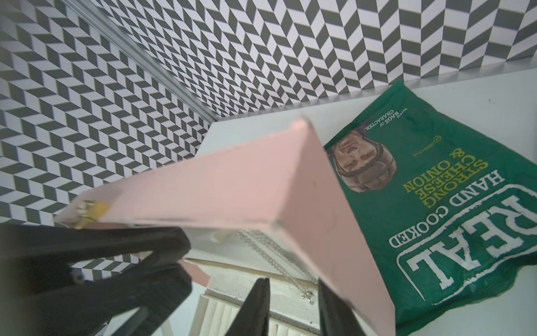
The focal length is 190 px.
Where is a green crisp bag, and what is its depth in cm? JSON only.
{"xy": [435, 203], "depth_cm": 20.8}
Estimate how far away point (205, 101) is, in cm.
58.8
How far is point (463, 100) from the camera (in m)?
0.267
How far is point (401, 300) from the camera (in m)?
0.185
